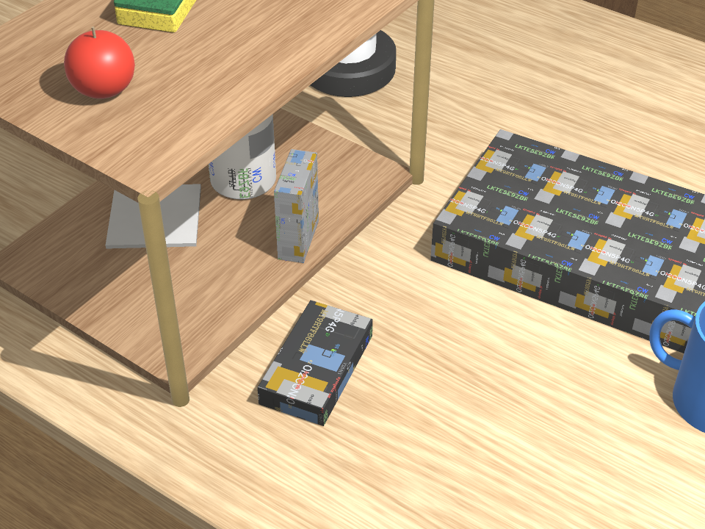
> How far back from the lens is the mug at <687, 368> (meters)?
1.06
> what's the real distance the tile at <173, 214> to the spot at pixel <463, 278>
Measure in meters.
0.32
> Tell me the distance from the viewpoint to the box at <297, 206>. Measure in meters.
1.16
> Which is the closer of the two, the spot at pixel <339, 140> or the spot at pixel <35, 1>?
spot at pixel <339, 140>
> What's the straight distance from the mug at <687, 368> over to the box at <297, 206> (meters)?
0.40
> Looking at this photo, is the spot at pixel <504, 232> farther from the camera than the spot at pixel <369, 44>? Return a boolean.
false
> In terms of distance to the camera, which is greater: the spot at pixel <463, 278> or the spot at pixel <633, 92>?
spot at pixel <633, 92>
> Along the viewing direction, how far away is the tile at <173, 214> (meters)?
1.27
